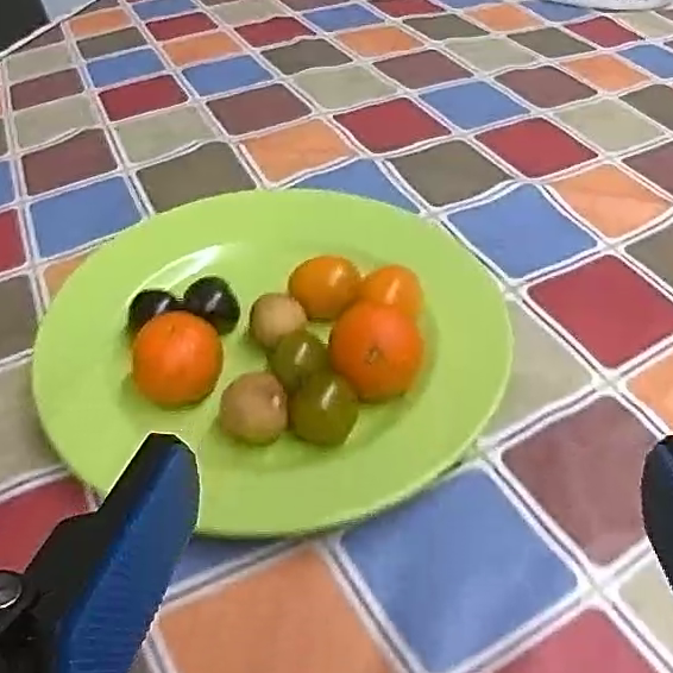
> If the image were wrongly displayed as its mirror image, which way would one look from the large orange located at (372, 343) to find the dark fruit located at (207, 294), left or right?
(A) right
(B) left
A
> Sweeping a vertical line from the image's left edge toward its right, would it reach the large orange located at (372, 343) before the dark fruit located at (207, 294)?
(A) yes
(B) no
B
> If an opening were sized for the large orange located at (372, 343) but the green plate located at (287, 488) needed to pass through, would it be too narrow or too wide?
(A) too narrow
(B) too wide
A
